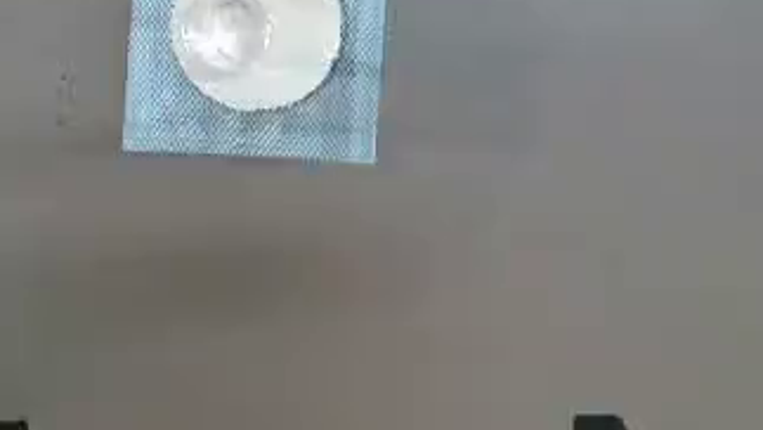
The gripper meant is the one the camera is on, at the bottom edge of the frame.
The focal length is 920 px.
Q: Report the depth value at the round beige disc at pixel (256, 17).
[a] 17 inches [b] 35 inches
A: a
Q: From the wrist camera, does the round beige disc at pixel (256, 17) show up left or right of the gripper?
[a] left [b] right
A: a
